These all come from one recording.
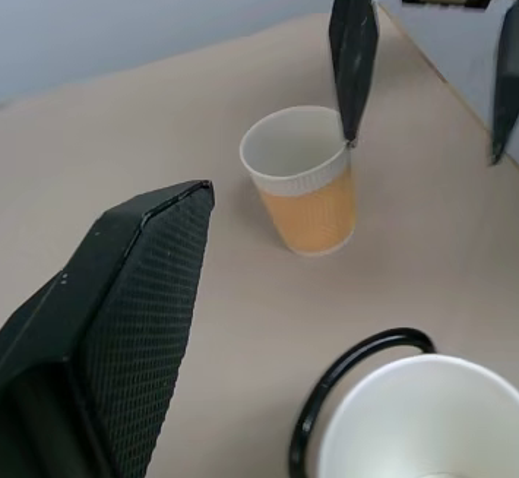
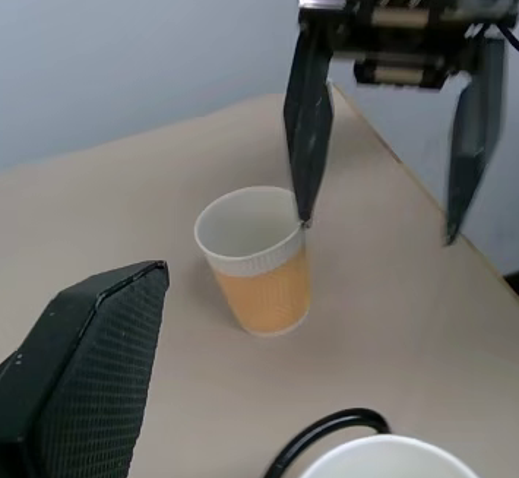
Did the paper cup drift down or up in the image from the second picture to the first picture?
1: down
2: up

2

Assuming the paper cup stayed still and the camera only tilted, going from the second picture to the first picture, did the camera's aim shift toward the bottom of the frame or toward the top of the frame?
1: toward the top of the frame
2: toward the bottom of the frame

2

